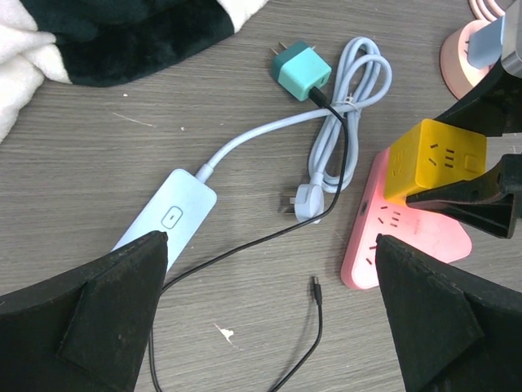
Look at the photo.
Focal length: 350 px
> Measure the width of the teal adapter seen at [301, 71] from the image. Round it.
Best guess: 5 centimeters.
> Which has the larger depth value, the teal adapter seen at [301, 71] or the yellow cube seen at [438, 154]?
The teal adapter is farther.
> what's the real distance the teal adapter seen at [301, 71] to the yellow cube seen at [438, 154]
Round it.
~14 centimeters
